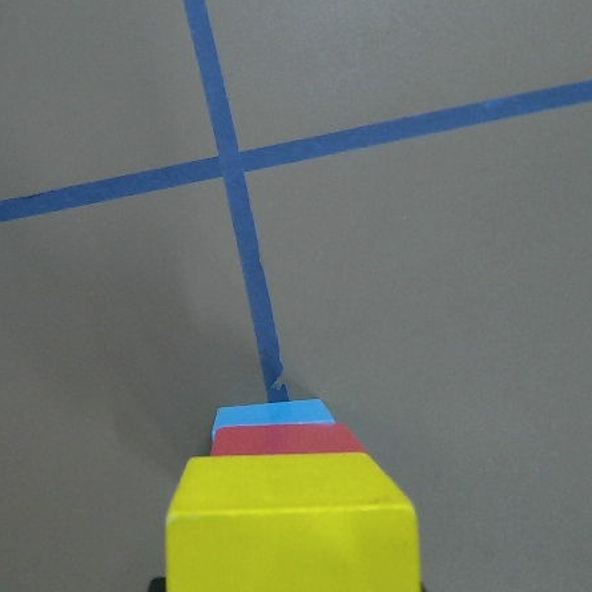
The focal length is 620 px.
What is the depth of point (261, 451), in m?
0.199
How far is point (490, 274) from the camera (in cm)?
28.8
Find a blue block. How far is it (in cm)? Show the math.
Location: (309, 411)
Edge pixels: (214, 422), (327, 409)
Size in the image = √((327 − 214)² + (422 − 409)²) = 114 px
Real size ≈ 4.8 cm
Depth = focal length × real size / size in the image = 620 × 4.8 / 114 = 26.1 cm
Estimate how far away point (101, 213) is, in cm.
28.9
